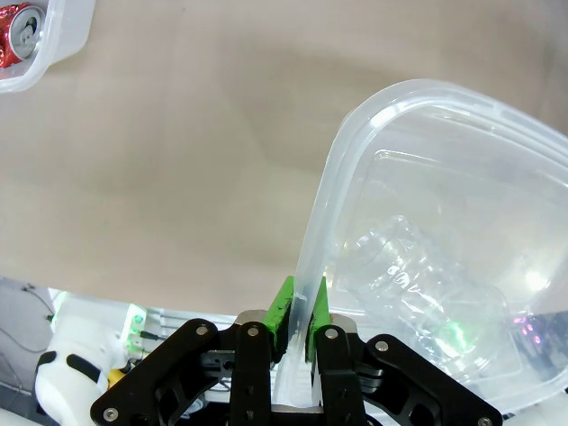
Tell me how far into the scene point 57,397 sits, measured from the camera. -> 13 in
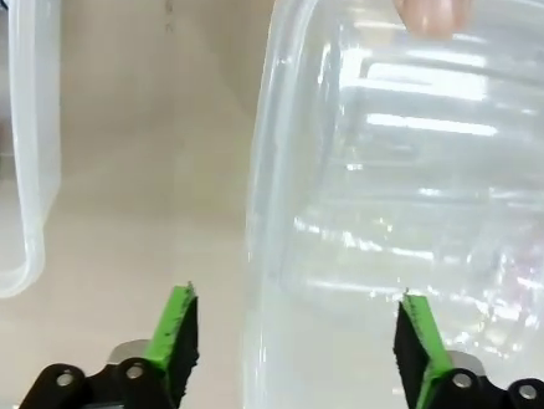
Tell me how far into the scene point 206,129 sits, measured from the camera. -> 12 in
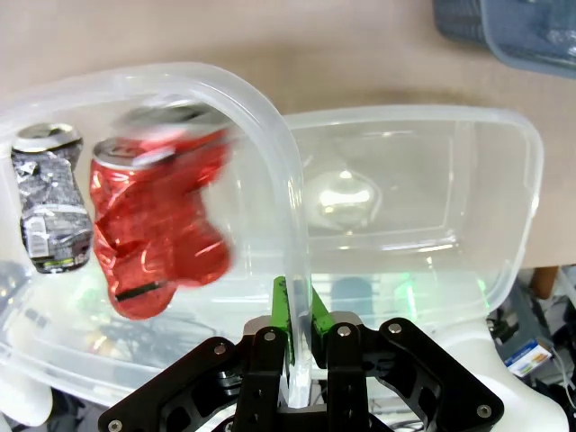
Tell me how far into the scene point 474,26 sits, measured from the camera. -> 6 in
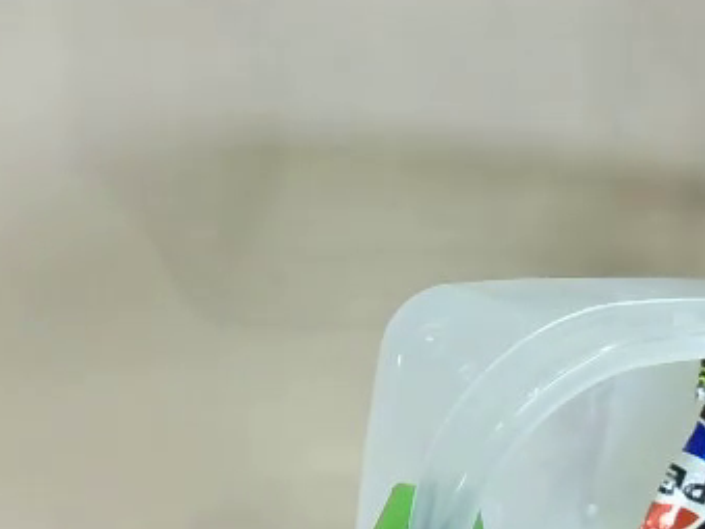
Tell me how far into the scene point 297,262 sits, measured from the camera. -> 13 in
